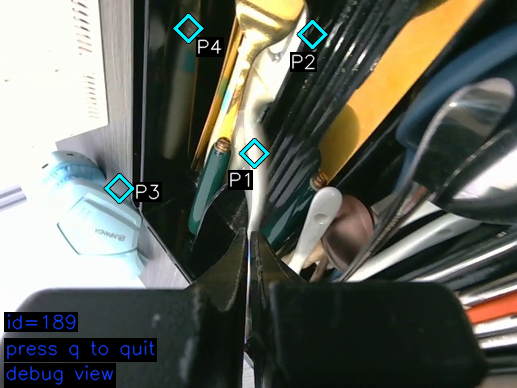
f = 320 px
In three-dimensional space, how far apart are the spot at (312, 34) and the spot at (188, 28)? 54 mm
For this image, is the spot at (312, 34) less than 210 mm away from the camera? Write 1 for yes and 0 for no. 1
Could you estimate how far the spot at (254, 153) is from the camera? 149 mm
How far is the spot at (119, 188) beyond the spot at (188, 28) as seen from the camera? 296 mm
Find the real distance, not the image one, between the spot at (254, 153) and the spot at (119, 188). 338 mm
